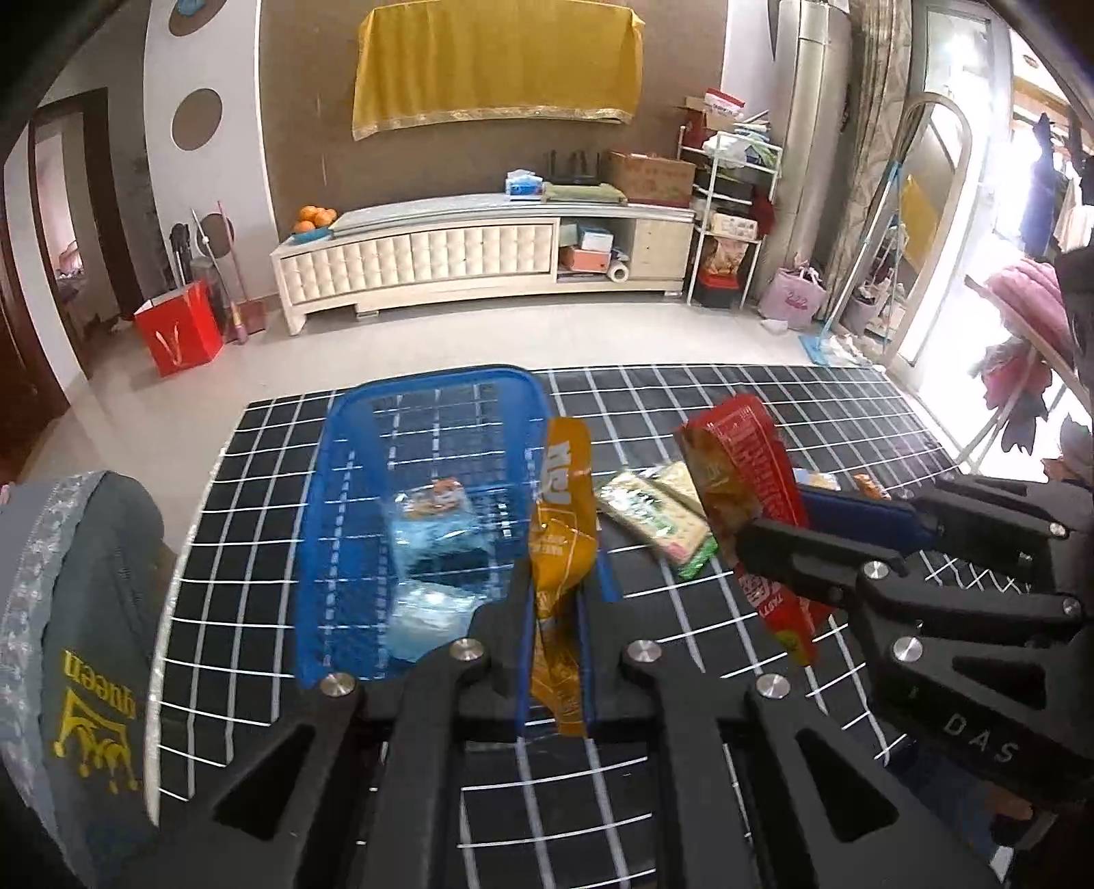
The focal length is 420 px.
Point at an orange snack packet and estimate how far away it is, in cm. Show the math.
Position in the image: (561, 547)
Opposite edges: (532, 576), (586, 576)
Apparent size = 586 - 532 = 54 px
Real size ≈ 1.4 cm
Distance from the camera = focal length * real size / apparent size = 420 * 1.4 / 54 = 10.9 cm
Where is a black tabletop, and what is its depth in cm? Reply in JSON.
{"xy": [684, 404], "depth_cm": 52.8}
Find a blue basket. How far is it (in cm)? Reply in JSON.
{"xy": [356, 493], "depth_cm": 31.4}
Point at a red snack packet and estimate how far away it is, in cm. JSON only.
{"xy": [744, 479], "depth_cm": 12.1}
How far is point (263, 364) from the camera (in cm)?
132.7
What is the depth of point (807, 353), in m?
1.544
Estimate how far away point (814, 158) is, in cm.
120.8
